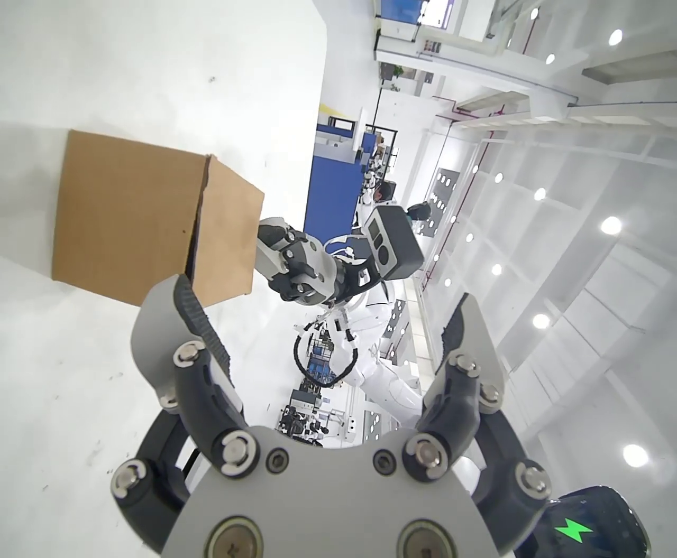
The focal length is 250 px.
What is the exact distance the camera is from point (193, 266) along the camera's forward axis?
0.13 meters

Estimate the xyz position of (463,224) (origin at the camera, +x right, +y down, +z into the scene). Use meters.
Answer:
(4.597, -2.108, 8.624)

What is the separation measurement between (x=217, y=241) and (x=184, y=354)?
8.6 cm

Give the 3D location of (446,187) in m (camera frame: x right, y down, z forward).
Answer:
(3.774, -3.202, 8.097)

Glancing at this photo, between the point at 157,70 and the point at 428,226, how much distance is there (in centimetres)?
919.0

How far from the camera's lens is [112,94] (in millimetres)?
135

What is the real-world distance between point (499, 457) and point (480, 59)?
8.66 meters

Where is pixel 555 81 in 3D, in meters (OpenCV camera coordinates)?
(5.555, -5.036, 5.591)

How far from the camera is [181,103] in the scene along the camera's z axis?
7.41 inches

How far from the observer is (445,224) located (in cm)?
844.3

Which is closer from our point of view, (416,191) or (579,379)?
(579,379)

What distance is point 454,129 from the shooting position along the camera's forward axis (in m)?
7.63

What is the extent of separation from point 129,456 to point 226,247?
0.23 meters

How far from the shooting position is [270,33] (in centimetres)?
28.4

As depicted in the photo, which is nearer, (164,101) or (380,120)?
(164,101)

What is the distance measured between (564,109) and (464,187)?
3.03 m

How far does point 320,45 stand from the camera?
46.0 cm

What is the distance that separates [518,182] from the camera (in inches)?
309.65

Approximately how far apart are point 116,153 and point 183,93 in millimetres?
108

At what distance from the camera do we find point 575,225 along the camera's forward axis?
6603 mm

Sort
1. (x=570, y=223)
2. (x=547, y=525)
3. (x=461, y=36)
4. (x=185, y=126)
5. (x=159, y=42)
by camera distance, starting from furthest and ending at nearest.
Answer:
(x=570, y=223) → (x=461, y=36) → (x=547, y=525) → (x=185, y=126) → (x=159, y=42)

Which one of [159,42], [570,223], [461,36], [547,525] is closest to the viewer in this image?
[159,42]

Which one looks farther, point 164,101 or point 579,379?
point 579,379
